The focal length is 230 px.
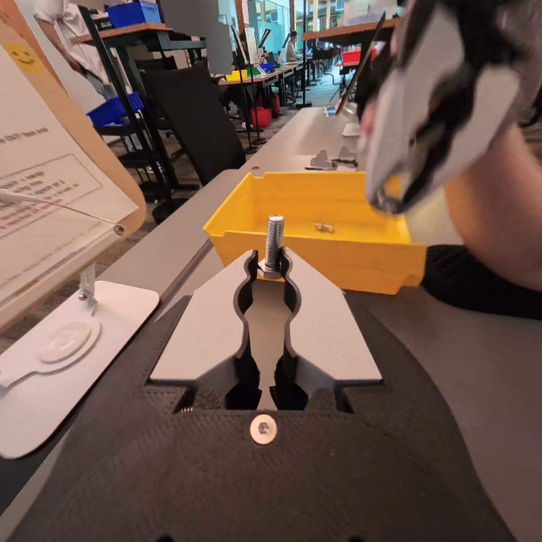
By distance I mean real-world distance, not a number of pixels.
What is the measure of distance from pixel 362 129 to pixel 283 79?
580.3 cm

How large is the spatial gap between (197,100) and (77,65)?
7.103 ft

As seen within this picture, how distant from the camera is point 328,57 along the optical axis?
1.574m

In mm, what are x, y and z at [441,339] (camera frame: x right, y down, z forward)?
(206, 83, 275)

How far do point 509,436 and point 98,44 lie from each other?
2.159m

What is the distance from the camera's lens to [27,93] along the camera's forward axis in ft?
0.727

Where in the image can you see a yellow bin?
(316,234)

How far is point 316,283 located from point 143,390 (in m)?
0.072

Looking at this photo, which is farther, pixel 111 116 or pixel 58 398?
pixel 111 116

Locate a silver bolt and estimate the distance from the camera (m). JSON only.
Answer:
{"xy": [273, 243], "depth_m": 0.129}

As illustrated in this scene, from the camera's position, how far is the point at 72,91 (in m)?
3.500

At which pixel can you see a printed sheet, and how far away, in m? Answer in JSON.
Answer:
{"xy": [43, 190], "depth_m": 0.224}

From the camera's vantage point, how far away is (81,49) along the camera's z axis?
2.010 meters

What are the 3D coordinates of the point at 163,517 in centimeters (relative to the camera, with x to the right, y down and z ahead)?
(-1.8, 4.2, 3.9)

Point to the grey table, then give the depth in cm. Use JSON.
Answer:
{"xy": [293, 140], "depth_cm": 107.7}

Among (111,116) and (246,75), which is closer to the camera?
(111,116)

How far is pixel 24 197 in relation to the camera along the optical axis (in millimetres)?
203

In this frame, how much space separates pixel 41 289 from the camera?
203 mm

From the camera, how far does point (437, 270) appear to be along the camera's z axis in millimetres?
334

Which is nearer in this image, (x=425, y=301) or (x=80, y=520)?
(x=80, y=520)

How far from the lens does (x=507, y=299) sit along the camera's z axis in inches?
11.30
